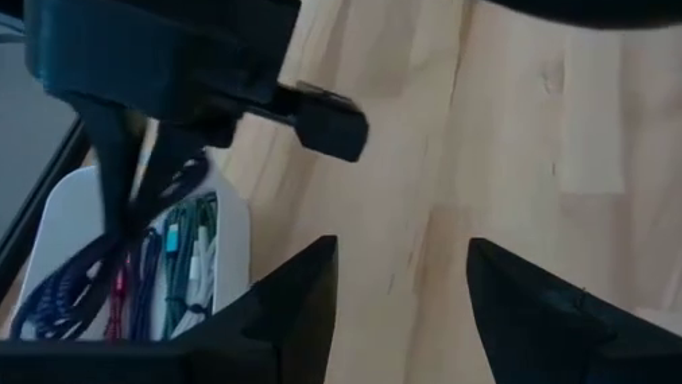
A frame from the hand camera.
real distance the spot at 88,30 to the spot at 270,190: 25.7 cm.
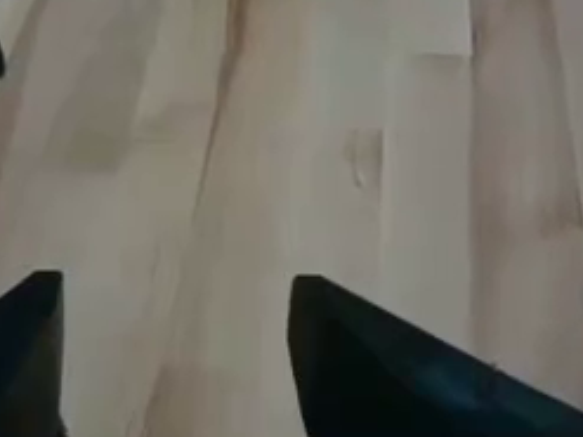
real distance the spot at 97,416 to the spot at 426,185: 20.1 cm.
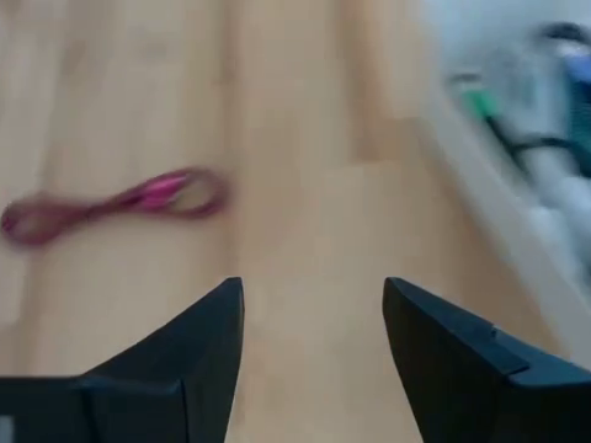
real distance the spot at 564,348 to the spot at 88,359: 24.8 cm.
